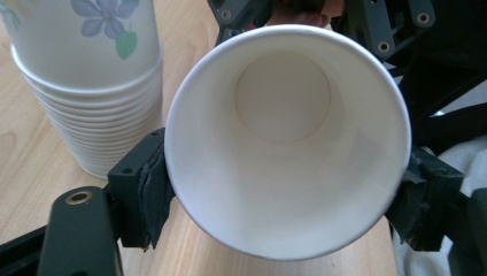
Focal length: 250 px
> Would the cup at (288,142) make it through a 0.1 meters-wide passage? Write 1 for yes and 0 for no.
1
> What's the depth of the cup at (288,142) in this frame, in metres? No need to be exact.
I'd estimate 0.14 meters.
